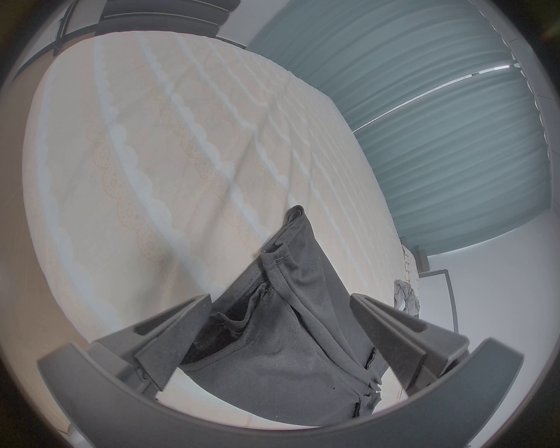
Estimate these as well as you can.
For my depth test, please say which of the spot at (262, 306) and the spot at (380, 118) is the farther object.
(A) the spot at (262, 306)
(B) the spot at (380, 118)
B
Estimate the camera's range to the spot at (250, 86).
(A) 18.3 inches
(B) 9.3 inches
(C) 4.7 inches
B
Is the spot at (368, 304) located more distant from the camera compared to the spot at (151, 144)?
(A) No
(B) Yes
A
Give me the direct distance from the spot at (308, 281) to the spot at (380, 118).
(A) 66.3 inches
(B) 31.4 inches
A
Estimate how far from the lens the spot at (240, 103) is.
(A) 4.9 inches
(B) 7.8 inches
B
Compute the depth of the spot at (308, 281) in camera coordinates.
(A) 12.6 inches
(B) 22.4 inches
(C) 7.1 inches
C
